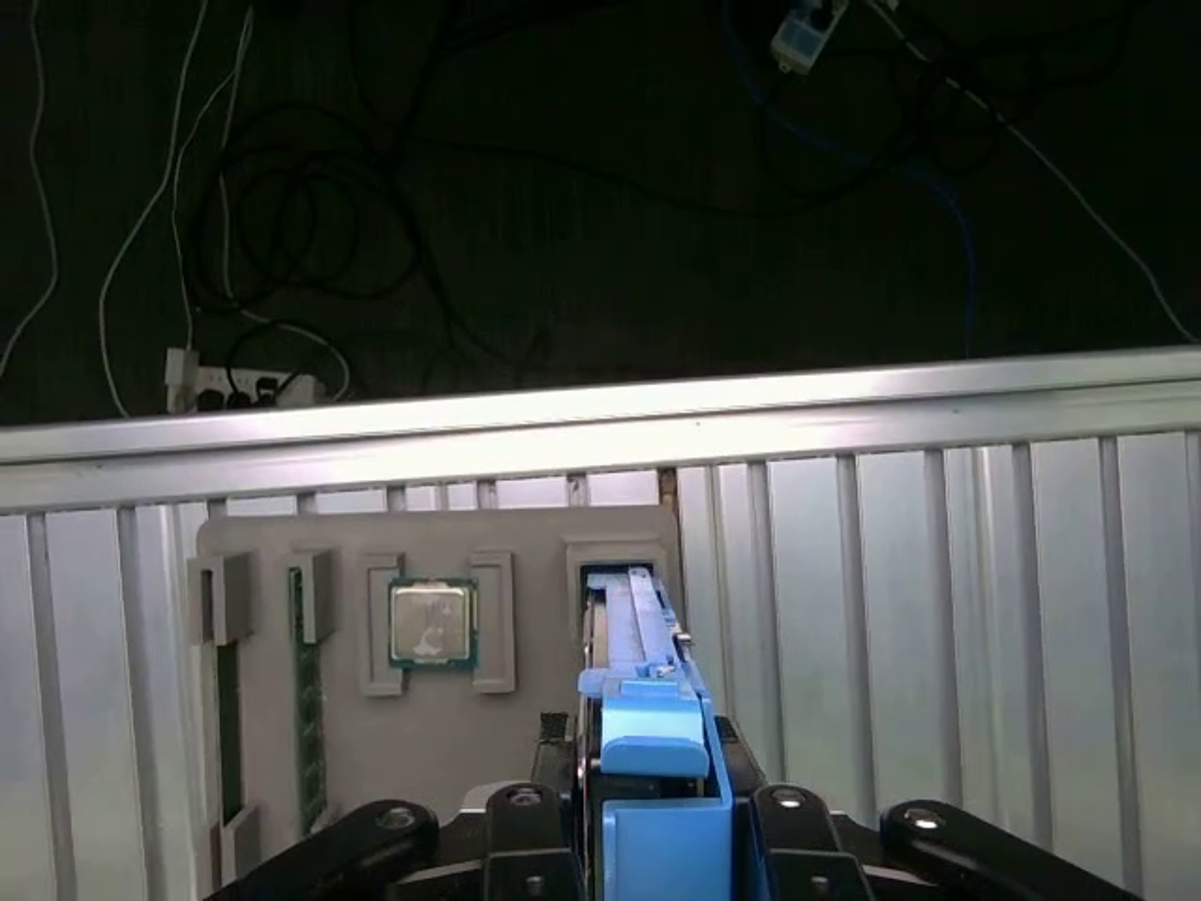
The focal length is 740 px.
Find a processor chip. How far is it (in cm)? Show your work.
Position in the image: (432, 610)
Edges: (431, 580), (431, 665)
Size in pixels = 665 − 580 = 85 px
True size ≈ 3.5 cm
Depth = focal length × true size / size in pixels = 740 × 3.5 / 85 = 30.5 cm
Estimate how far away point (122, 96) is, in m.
1.155
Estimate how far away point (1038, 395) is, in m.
0.331
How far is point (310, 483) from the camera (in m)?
0.327
